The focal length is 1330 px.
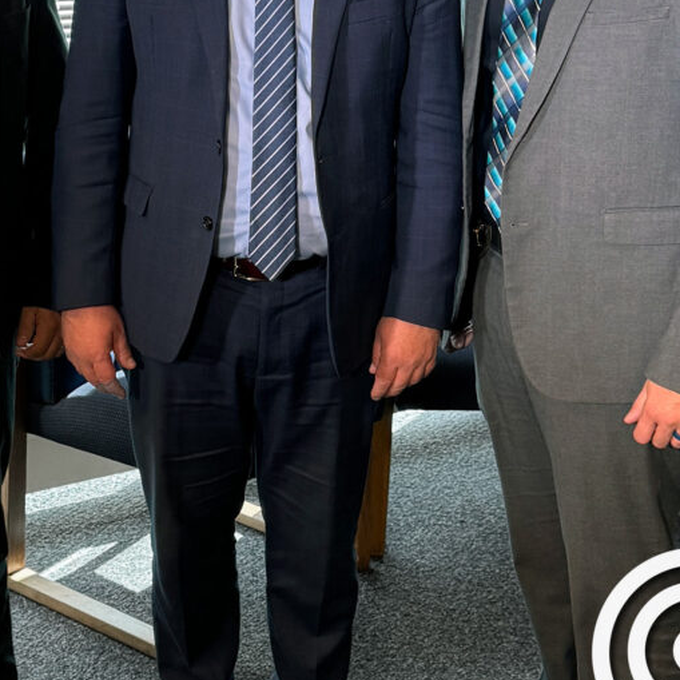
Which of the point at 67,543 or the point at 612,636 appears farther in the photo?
the point at 67,543

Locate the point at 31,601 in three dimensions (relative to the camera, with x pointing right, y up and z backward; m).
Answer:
(-0.70, -0.59, -3.02)

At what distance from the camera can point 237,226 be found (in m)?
2.01

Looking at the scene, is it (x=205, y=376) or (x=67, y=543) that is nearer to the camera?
(x=205, y=376)

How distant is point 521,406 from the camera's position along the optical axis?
216cm

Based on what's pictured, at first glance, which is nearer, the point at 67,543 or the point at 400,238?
the point at 400,238

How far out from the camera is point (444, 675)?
2.80 m

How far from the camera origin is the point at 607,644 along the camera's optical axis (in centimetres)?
211

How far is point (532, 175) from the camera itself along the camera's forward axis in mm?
1967

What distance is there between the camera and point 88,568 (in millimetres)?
3194

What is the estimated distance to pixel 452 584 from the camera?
316 centimetres

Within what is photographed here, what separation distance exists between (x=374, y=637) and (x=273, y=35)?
147 cm

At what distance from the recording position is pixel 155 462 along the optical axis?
2.13 metres

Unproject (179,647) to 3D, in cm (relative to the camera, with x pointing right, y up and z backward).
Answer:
(-27, -51, -224)

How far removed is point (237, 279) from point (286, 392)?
197 mm

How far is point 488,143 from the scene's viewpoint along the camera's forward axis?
2.09m

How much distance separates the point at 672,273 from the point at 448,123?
0.39 meters

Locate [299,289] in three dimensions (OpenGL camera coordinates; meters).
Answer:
(-0.06, 0.08, -2.04)

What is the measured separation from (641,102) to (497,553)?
166 centimetres

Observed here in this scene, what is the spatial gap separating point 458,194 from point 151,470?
66 centimetres

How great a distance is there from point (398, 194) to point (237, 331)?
0.33m
